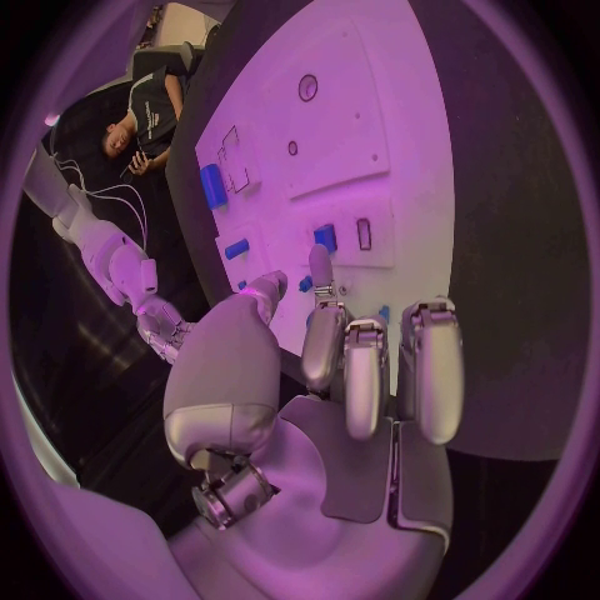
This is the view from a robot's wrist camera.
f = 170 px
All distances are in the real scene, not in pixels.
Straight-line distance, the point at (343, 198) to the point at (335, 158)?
3.1 cm.
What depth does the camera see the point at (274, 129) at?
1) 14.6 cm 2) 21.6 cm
1)
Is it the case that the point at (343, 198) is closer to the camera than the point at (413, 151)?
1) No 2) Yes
1)
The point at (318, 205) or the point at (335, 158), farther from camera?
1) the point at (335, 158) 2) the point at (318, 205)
2)
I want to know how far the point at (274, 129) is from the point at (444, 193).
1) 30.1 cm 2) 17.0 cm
2)
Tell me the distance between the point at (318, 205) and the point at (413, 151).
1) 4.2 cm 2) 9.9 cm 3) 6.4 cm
2)
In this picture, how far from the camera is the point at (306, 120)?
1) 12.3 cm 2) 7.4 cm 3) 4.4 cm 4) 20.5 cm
1)
